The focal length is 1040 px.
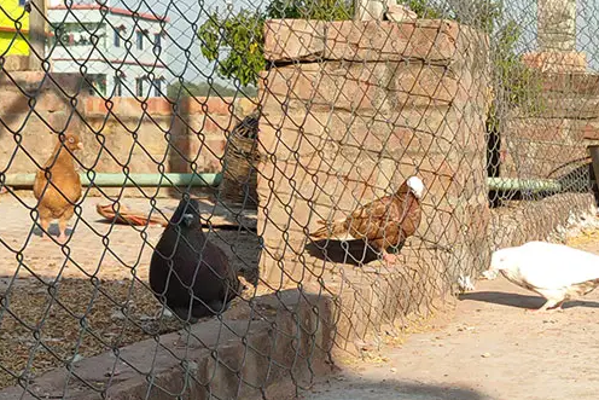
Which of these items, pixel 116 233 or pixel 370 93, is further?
pixel 116 233

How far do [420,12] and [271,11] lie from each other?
0.83 meters

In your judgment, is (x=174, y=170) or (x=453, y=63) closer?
(x=453, y=63)

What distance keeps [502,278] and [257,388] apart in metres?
3.19

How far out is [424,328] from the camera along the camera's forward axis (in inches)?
198

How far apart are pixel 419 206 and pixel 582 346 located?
1.12 meters

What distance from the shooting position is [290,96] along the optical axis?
5.13m

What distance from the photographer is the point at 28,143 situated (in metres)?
11.2

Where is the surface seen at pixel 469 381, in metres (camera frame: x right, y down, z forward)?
(0.65, 0.70, 3.99)

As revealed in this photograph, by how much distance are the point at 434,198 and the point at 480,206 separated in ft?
1.99

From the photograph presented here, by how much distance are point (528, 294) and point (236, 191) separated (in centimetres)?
407

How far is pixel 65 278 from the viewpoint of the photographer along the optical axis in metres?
5.68

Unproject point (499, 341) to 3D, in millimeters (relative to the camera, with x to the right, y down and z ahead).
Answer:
(909, 642, 4724)

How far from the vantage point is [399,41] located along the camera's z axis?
5.36m

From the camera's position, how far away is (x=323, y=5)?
207 inches

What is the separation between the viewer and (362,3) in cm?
538

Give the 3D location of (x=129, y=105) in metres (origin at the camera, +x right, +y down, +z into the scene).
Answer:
(-1.82, -1.01, 11.14)

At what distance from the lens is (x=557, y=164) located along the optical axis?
9.72 metres

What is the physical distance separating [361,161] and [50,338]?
2.00 metres

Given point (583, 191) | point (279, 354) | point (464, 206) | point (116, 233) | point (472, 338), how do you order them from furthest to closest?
point (583, 191) > point (116, 233) > point (464, 206) > point (472, 338) > point (279, 354)

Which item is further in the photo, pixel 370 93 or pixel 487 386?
pixel 370 93

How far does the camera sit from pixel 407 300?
5.04 metres

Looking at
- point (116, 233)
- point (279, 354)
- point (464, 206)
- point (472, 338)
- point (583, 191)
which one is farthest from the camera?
point (583, 191)
